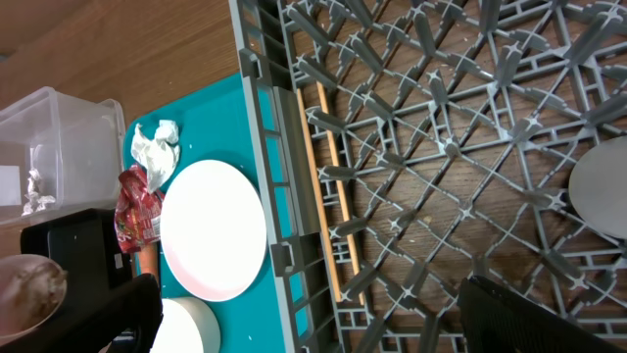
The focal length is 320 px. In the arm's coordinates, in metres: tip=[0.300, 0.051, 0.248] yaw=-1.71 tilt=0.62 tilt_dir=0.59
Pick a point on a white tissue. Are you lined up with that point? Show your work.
White tissue: at (155, 155)
Where the gripper would land if lowered vertically: (416, 215)
Error right in the image ≈ -0.362 m
Error up in the image ≈ 0.069 m
Image right, in the arm's axes = (cos(yaw), sin(yaw)) = (cos(-1.71), sin(-1.71)) = (-0.139, -0.990)
Image up, in the arm's axes = (-sin(yaw), cos(yaw)) = (0.990, -0.139)
Move = error right * image right + error up * image up = -0.362 * (-0.139, -0.990) + 0.069 * (0.990, -0.139) = (0.119, 0.349) m
New position = tip + move = (0.300, 0.051) + (0.119, 0.349) = (0.419, 0.400) m
Distance to move = sqrt(0.119^2 + 0.349^2) = 0.369 m
Lined up (within 0.02 m)? 0.369 >= 0.02, so no
